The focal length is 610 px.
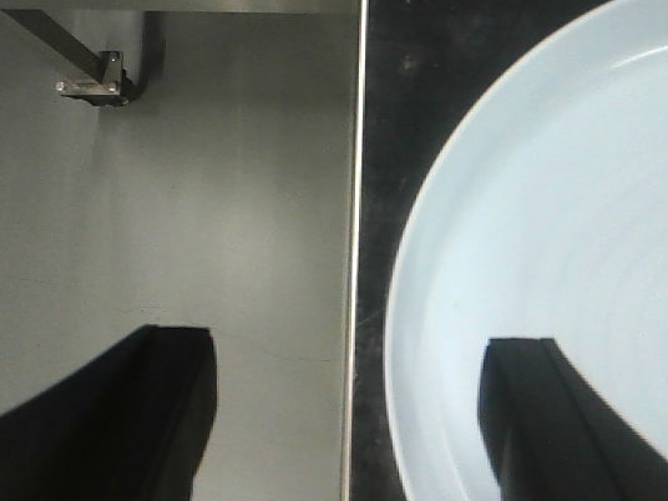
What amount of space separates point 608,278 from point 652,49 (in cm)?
6.4

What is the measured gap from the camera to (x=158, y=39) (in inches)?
42.06

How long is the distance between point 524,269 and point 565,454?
8.7 centimetres

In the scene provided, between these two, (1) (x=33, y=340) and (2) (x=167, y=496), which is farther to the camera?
(1) (x=33, y=340)

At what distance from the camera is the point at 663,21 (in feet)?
0.522

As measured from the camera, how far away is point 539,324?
0.535 feet

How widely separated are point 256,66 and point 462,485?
975mm

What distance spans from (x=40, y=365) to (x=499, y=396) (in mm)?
1058

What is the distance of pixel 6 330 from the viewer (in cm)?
103.1

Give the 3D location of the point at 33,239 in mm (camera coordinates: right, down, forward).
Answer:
(-506, -18, 1047)

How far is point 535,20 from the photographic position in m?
0.173

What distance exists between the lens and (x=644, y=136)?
16.6 centimetres

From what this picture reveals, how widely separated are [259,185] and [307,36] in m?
0.268

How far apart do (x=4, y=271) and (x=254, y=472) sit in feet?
1.757

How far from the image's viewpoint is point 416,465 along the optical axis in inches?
6.11

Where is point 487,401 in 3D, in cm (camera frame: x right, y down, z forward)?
(2.7, 2.6, 10.9)

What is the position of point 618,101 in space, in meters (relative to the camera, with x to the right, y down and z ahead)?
(0.077, -0.040, 0.167)

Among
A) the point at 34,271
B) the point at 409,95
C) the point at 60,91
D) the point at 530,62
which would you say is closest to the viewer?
the point at 530,62

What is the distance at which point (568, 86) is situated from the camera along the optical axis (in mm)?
162

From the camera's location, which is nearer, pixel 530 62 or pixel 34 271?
pixel 530 62

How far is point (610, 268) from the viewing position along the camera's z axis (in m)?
0.163

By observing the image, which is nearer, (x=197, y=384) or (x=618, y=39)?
(x=197, y=384)

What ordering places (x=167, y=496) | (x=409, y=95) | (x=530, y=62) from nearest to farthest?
(x=167, y=496)
(x=530, y=62)
(x=409, y=95)
